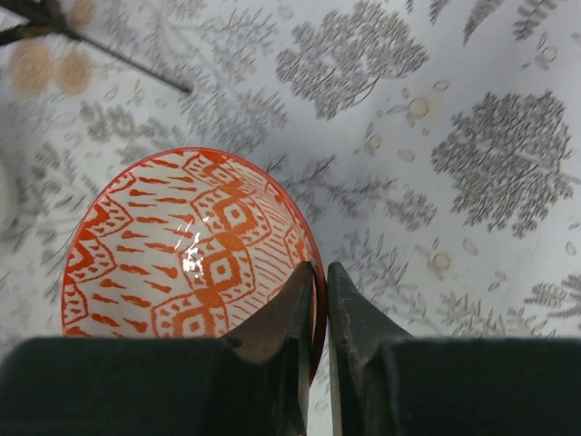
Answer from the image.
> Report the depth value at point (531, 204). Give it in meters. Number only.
0.161
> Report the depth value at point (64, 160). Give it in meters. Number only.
0.268
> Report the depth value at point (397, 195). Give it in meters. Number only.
0.183
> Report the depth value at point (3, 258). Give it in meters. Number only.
0.291
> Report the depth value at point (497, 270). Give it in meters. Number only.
0.166
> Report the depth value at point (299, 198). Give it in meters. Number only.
0.204
